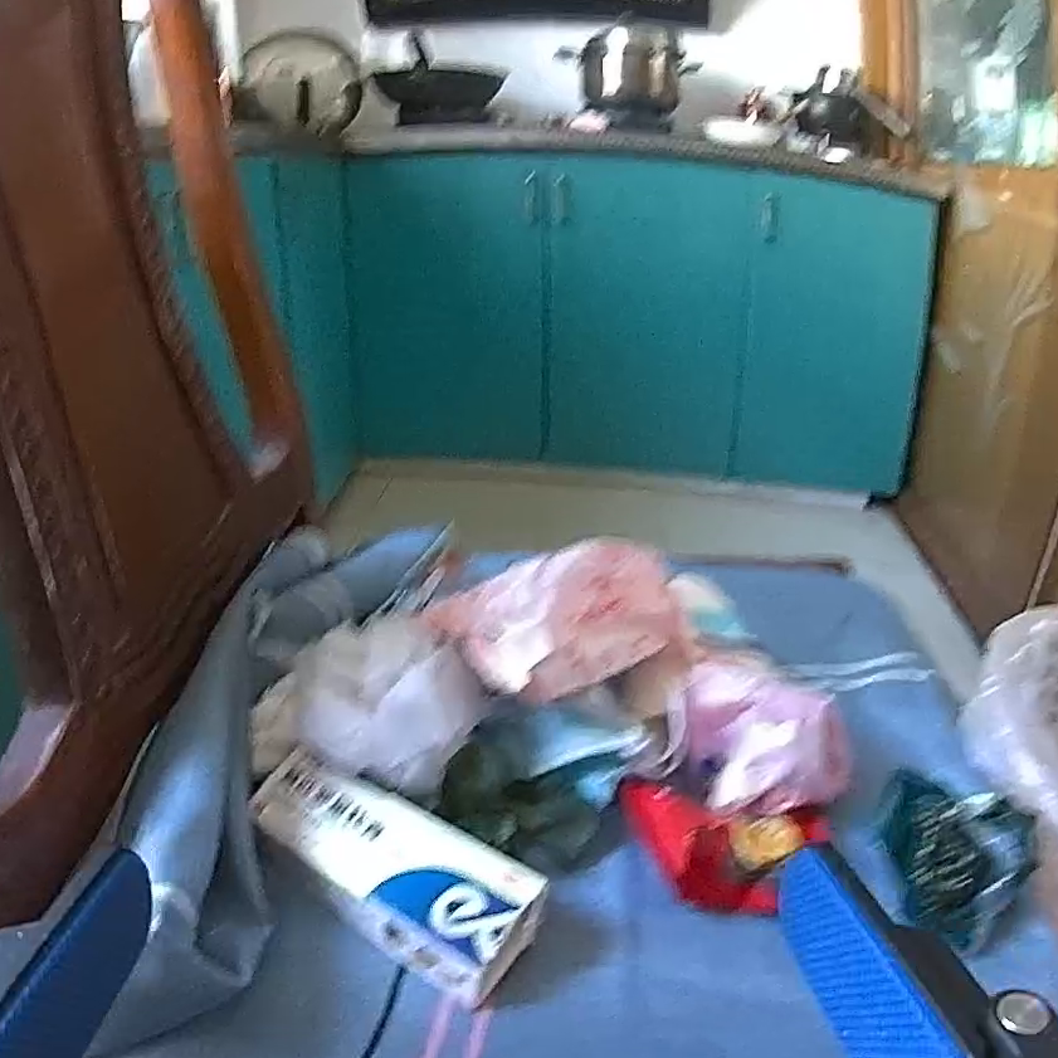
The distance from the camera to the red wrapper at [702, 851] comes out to 27.8 cm.
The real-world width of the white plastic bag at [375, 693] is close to 7.5 cm.
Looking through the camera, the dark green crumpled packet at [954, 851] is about 24.8 cm away.
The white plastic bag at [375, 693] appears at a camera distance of 30.7 cm.
